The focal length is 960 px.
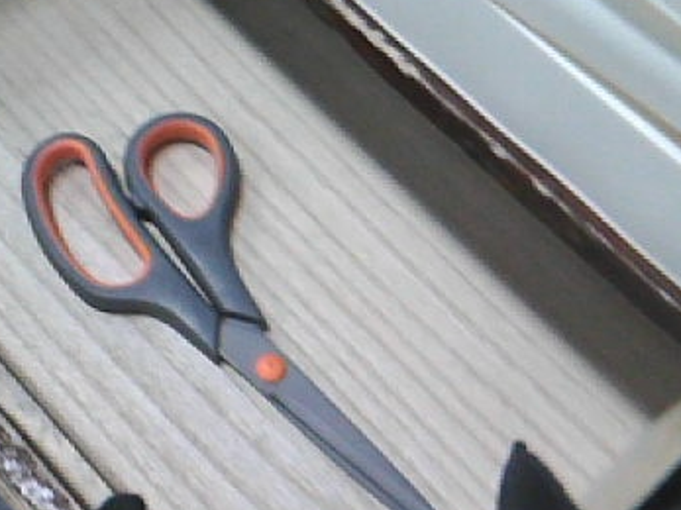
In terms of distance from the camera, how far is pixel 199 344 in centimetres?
31.4

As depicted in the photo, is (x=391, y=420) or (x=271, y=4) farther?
(x=271, y=4)

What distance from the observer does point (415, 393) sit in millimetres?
317

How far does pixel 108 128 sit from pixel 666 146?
0.656 ft

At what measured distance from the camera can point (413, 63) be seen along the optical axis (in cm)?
28.6

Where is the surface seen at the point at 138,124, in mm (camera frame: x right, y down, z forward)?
(-74, -48, 355)

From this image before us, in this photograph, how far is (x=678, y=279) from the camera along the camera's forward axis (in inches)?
10.00

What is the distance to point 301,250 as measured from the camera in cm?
33.9

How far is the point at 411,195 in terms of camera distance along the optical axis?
35.3 cm

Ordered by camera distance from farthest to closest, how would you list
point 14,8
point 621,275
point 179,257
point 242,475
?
point 14,8 → point 179,257 → point 242,475 → point 621,275

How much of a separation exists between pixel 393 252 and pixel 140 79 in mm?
116

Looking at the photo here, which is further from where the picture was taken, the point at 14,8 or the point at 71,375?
the point at 14,8

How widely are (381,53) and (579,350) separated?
12.1cm

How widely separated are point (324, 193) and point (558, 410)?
111 mm

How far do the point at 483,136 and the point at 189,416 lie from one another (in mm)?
126

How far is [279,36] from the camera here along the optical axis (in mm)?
381

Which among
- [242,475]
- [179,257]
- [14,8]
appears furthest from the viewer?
[14,8]

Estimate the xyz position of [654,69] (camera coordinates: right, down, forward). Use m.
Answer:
(0.073, -0.043, 0.229)

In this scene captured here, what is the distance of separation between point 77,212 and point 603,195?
0.587 feet

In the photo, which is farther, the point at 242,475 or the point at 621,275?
the point at 242,475

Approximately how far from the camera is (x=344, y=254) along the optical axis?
340 mm

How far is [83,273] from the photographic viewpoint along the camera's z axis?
316 millimetres

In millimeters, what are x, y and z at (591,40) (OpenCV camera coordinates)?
(60, -52, 238)
